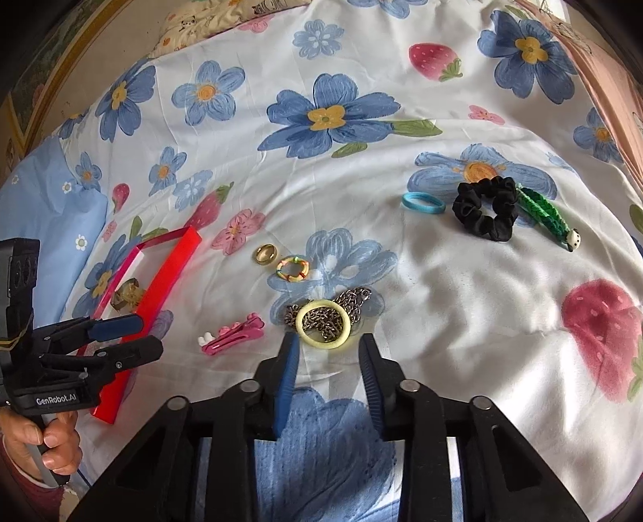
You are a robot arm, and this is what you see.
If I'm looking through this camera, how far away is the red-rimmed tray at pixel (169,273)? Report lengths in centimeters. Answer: 27.0 cm
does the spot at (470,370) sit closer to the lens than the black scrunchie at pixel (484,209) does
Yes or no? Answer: Yes
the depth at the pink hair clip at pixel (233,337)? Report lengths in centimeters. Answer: 18.4 cm
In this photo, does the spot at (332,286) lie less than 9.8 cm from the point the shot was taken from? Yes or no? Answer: No
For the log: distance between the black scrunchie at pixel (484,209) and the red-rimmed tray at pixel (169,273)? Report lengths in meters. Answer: 0.356 m
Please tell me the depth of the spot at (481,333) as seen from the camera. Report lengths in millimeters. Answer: 132 mm
